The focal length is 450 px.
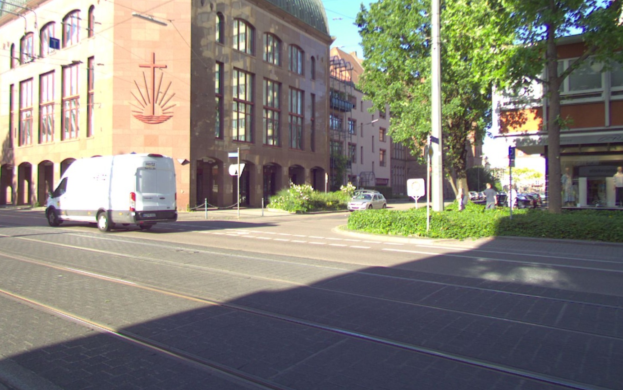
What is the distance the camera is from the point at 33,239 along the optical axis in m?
11.8

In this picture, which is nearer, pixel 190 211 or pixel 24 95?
pixel 190 211

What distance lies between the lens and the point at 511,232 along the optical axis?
1534cm

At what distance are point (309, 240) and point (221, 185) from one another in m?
18.5

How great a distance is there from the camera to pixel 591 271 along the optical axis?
9.14 meters

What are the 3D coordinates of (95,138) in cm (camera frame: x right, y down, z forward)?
(-1455, -368, 2895)

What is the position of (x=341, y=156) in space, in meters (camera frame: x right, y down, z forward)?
(3.56, -4.65, 55.82)

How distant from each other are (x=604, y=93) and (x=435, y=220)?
1488 centimetres

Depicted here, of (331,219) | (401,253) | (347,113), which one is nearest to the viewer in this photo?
(401,253)

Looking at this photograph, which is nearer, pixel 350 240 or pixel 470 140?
pixel 350 240

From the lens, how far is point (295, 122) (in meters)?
40.4

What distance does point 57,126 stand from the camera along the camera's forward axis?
31774 mm

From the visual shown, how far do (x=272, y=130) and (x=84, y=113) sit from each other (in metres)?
14.5

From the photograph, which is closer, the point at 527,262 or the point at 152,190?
the point at 527,262

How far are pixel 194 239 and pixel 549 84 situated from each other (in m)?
17.3

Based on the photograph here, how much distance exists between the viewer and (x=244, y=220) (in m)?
23.6

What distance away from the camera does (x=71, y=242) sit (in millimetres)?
11453

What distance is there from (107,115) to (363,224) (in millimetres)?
19890

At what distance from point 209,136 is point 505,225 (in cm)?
2061

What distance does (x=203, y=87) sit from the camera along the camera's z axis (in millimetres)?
29946

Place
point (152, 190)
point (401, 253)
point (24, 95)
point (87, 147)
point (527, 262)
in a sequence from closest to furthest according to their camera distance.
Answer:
1. point (527, 262)
2. point (401, 253)
3. point (152, 190)
4. point (87, 147)
5. point (24, 95)

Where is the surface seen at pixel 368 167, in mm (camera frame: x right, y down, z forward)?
(8149, -3872, 66174)

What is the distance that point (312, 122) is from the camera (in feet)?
141
